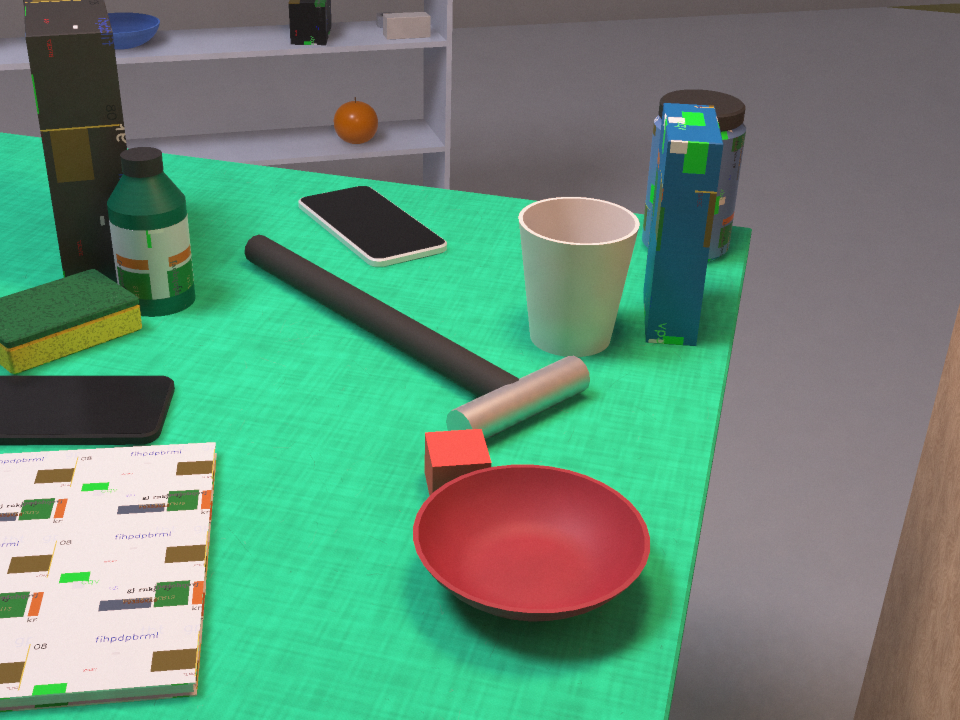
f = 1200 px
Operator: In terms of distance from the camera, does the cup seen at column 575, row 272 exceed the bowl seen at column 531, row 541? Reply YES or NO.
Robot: YES
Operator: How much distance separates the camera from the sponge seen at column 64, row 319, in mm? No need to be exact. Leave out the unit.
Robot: 864
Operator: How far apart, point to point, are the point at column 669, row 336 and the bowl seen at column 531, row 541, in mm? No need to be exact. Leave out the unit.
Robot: 271
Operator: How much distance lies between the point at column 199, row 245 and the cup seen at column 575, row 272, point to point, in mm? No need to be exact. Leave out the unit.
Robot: 369
